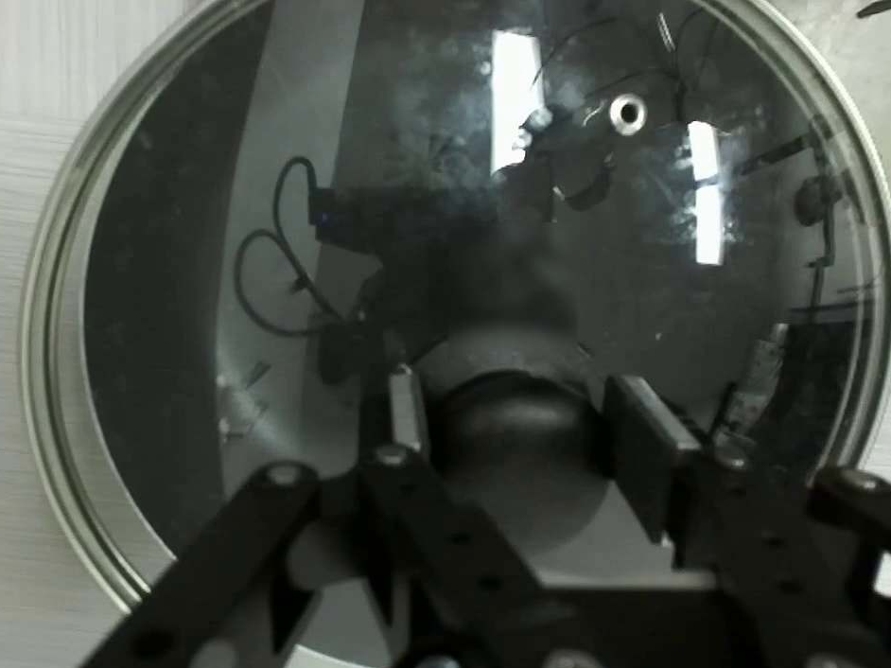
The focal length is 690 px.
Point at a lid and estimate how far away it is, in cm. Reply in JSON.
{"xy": [464, 187], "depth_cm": 19.6}
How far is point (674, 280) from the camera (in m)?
0.207
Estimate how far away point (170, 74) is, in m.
0.186
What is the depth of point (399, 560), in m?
0.104
